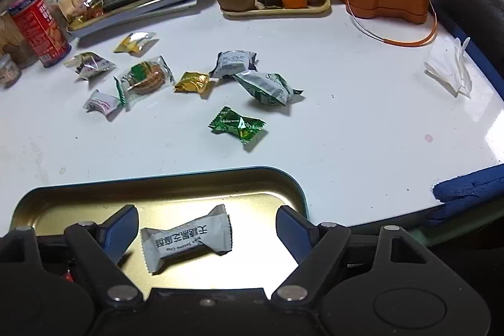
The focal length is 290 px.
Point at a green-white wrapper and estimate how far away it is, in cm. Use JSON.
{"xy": [270, 88], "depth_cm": 30.0}
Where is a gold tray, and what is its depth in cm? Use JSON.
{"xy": [255, 13], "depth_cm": 43.6}
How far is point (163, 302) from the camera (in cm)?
5.3
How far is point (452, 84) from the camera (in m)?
0.262
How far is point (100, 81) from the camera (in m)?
0.436
